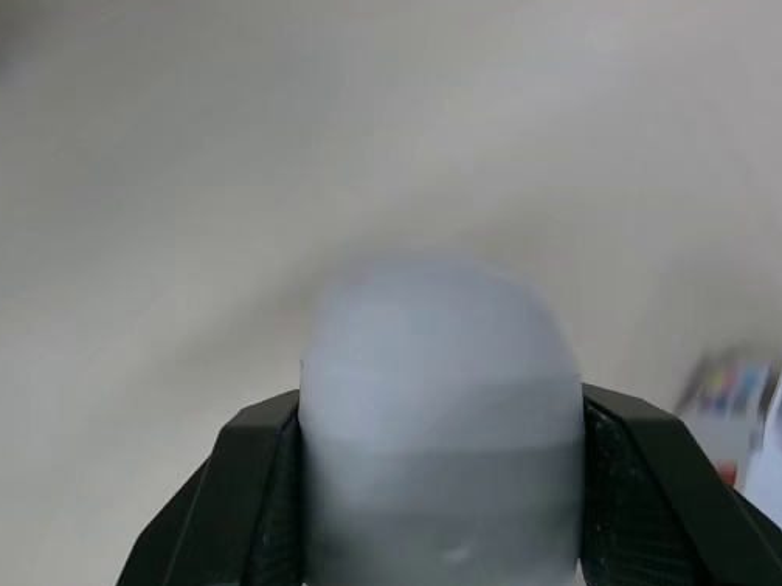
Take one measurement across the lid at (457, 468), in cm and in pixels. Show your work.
Actual size ≈ 3.7 cm
Endpoints: (304, 468), (582, 468)
Size in the image = 582 - 304 = 278 px
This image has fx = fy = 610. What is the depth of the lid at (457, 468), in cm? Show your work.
Distance = focal length * actual size / size in the image = 610 * 3.7 / 278 = 8.1 cm
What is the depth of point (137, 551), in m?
0.06
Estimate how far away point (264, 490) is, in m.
0.07
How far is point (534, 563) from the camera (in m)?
0.08
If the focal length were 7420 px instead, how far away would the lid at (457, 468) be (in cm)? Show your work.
Distance = focal length * actual size / size in the image = 7420 * 3.7 / 278 = 98.8 cm
